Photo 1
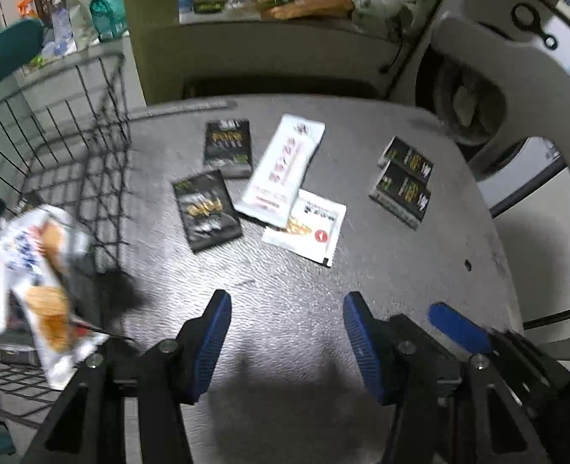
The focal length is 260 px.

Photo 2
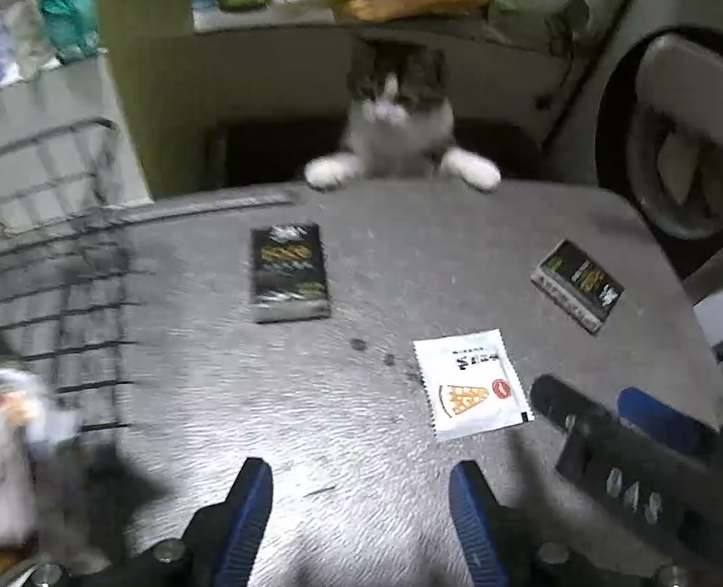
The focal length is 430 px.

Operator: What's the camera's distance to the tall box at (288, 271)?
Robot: 25.2 cm.
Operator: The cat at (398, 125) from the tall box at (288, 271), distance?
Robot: 19.1 cm.
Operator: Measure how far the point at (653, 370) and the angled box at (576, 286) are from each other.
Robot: 9.8 cm.
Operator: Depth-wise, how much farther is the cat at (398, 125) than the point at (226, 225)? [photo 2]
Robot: 7.1 cm.
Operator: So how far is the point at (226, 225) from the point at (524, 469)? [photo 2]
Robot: 25.4 cm.
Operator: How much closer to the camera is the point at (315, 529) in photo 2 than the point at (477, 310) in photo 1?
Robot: 3.5 cm.
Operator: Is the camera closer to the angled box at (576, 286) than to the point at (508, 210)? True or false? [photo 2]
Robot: True.
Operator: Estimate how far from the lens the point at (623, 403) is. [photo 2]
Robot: 19.3 cm.
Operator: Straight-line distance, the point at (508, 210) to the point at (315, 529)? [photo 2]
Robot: 27.5 cm.
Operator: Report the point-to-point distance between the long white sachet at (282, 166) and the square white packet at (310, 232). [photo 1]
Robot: 7.1 cm.
